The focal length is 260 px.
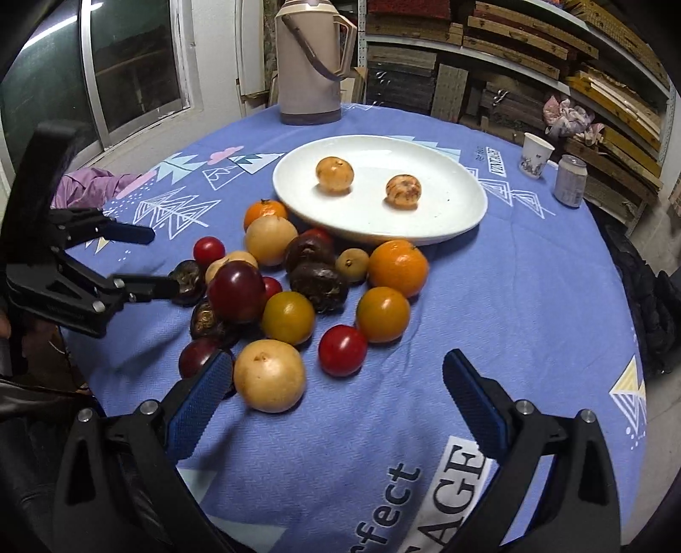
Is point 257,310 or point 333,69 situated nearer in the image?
point 257,310

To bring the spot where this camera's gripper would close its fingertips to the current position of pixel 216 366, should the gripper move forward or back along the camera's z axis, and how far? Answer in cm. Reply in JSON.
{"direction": "back", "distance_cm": 3.3}

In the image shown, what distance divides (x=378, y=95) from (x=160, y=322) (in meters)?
1.581

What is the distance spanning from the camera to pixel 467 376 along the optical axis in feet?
0.283

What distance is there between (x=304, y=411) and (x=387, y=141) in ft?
1.261

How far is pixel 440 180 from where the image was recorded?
1.076 feet

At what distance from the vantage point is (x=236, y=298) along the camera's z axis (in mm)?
152

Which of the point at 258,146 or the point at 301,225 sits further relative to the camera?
the point at 258,146

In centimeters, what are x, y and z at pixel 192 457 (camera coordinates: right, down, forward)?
(-9.2, 11.3, 12.0)

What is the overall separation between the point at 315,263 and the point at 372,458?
136 millimetres

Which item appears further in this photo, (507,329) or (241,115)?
(241,115)

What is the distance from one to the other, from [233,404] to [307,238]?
133mm

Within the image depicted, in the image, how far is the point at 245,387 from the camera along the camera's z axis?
0.436 ft

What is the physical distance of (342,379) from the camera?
0.165 meters

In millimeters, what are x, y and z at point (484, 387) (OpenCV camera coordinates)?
(53, 38, 77)

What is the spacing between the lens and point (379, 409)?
0.493ft

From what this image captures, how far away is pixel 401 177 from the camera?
0.888 ft

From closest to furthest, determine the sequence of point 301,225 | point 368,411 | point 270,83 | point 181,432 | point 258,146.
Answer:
point 181,432, point 368,411, point 301,225, point 258,146, point 270,83

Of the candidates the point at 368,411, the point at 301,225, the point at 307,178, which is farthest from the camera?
the point at 307,178

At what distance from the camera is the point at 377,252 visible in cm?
19.7

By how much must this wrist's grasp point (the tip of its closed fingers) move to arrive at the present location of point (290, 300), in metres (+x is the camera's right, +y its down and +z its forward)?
(-0.031, -0.023, 0.039)

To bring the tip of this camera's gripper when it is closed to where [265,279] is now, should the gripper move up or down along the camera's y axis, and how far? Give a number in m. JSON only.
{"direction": "up", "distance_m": 0.037}

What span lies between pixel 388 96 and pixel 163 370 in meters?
1.607

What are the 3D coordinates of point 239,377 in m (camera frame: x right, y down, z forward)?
(-0.056, 0.056, 0.136)

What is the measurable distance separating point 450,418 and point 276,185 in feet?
0.868

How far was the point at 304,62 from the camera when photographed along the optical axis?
0.420 meters

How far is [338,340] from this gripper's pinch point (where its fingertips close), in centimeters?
2.8
